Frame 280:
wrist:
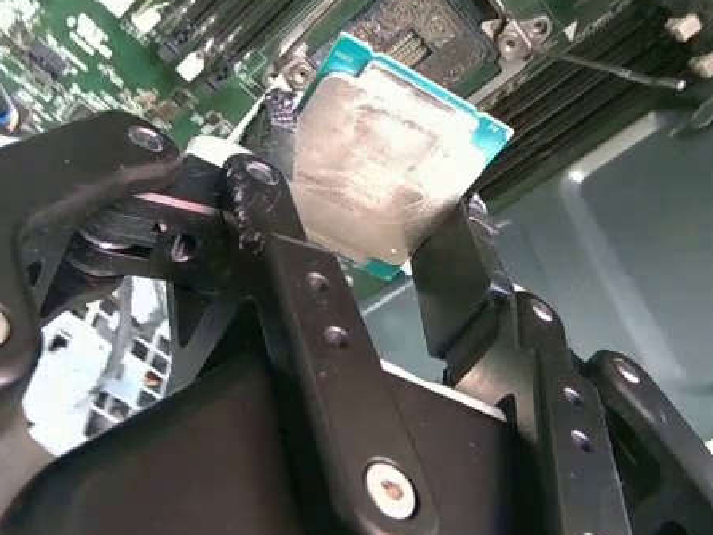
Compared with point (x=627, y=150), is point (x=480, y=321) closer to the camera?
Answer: yep
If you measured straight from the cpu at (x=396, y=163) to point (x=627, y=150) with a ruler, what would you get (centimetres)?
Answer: approx. 17.5 centimetres
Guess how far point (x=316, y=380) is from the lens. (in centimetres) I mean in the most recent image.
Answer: approx. 7.2 centimetres
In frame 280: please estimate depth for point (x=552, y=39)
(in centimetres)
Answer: approx. 25.0 centimetres
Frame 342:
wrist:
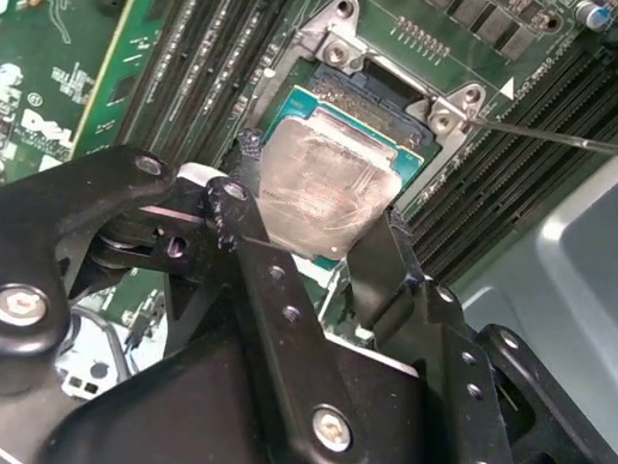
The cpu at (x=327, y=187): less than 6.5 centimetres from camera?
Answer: nope
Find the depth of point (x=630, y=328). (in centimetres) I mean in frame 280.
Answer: approx. 22.0 centimetres
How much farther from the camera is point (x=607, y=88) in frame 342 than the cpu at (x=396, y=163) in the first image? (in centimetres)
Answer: 3.0 centimetres
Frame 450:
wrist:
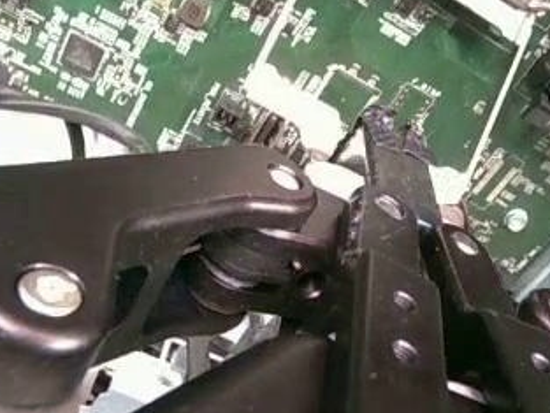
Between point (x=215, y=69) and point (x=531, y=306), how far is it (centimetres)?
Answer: approx. 12.7 centimetres
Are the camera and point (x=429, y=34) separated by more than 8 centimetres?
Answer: yep
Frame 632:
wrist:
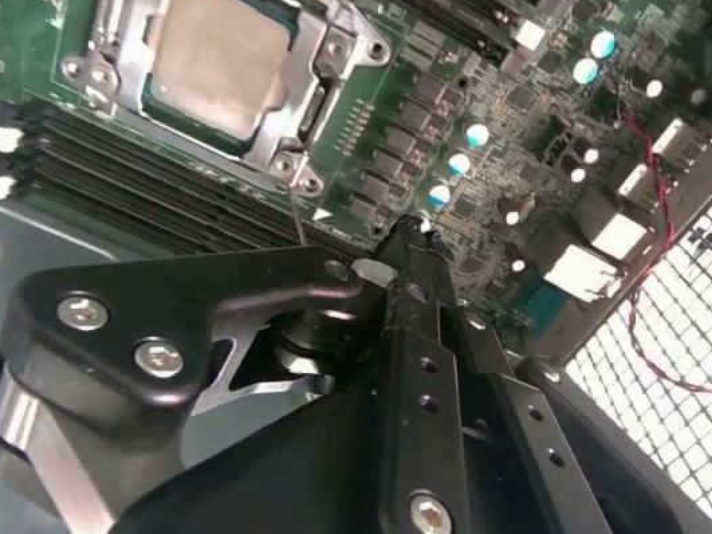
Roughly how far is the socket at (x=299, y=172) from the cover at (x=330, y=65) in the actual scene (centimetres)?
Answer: approx. 4.1 centimetres
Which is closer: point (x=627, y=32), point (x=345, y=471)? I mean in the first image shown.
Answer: point (x=345, y=471)
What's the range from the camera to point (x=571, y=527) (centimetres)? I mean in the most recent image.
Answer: approx. 6.7 centimetres
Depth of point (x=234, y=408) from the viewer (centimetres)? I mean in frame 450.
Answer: approx. 7.2 centimetres
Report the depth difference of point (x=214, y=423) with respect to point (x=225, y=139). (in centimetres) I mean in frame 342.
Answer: approx. -12.0 centimetres
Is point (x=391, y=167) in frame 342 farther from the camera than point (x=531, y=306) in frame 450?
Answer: yep
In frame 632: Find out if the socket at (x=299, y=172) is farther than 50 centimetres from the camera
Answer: nope
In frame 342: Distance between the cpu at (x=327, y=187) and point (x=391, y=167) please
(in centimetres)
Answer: approx. 2.0 centimetres
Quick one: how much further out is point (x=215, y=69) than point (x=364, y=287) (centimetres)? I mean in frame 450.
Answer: approx. 12.1 centimetres
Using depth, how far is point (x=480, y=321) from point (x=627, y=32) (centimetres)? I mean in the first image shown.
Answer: approx. 18.0 centimetres
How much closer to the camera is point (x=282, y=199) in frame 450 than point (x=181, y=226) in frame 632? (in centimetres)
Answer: 11.5 centimetres
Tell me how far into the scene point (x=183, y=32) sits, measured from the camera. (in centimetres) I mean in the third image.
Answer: approx. 20.6 centimetres
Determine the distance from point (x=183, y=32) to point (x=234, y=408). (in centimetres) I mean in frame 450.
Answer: approx. 15.3 centimetres
